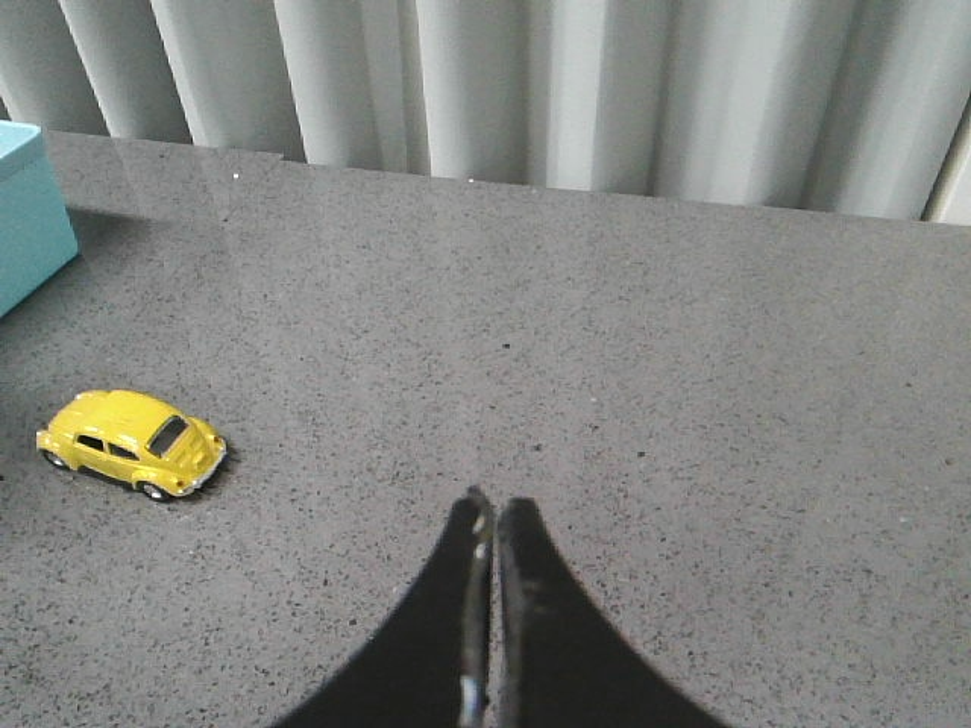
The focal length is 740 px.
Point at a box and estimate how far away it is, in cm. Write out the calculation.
Location: (31, 213)
Endpoints: (39, 128), (39, 287)
Size in pixels = 287 - 128 = 159 px
Physical size ≈ 11.5 cm
Depth = focal length · physical size / size in pixels = 740 · 11.5 / 159 = 53.5 cm
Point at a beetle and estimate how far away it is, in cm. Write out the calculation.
Location: (134, 442)
Endpoints: (55, 415), (219, 470)
Size in pixels = √((219 - 55)² + (470 - 415)²) = 173 px
Physical size ≈ 9.8 cm
Depth = focal length · physical size / size in pixels = 740 · 9.8 / 173 = 41.9 cm
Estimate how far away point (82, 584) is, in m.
0.377
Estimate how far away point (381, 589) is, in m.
0.372
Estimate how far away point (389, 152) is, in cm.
71.5
